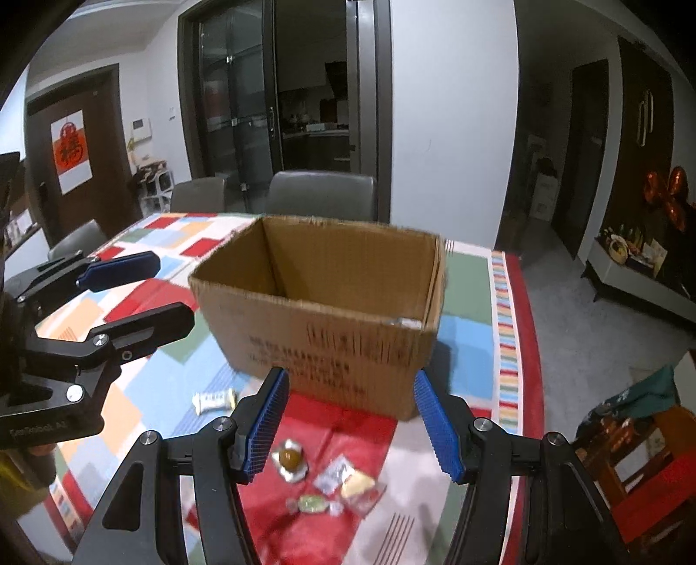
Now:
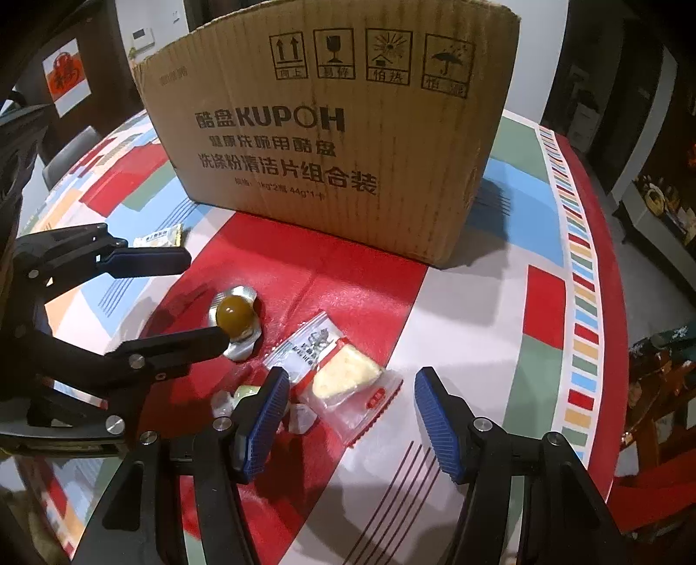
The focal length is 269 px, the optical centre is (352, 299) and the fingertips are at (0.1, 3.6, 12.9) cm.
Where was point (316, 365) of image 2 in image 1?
[341, 482]
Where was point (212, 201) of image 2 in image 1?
[251, 372]
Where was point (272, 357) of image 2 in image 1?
[316, 480]
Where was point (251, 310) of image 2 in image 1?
[300, 455]
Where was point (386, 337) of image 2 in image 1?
[376, 464]
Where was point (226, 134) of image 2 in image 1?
[272, 353]
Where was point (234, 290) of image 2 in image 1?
[286, 444]
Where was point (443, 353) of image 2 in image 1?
[409, 471]
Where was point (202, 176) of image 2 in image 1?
[248, 362]
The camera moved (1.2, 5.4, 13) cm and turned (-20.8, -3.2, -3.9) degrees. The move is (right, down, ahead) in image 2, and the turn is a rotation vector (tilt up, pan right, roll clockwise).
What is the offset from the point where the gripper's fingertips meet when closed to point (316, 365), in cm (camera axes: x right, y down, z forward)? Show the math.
Same point in image 1: (341, 482)
Lens distortion: too large to triangulate
Depth by eye ≈ 12.8 cm
Right of the camera ≈ -1.7 cm
Down from the camera ≈ 3.3 cm
From the fingertips = (right, down, depth) - fingertips = (-1.7, 3.3, 12.8) - (0.1, 3.6, 12.9) = (-1.8, -0.3, -0.1) cm
Is that point where the fingertips would close? yes
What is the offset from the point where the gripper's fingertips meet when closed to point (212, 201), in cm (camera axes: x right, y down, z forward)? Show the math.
Same point in image 1: (251, 372)
Lens distortion: too large to triangulate
Depth by eye ≈ 19.7 cm
Right of the camera ≈ -12.0 cm
Down from the camera ≈ -8.5 cm
From the fingertips = (right, down, depth) - fingertips = (-12.0, -8.5, 19.7) - (0.1, 3.6, 12.9) = (-12.1, -12.1, 6.8) cm
Is that point where the fingertips would close? no
